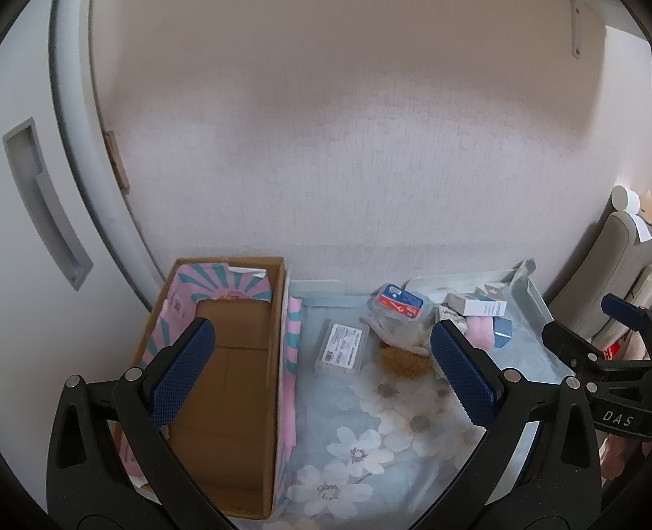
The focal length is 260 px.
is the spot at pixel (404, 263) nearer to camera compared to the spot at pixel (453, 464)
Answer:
No.
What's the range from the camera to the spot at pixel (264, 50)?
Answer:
About 19.5 cm.
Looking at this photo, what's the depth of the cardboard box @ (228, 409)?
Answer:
About 31.3 cm.
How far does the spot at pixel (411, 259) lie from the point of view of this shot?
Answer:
About 44.2 cm.
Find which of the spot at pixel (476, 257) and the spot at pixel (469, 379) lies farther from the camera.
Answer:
The spot at pixel (476, 257).
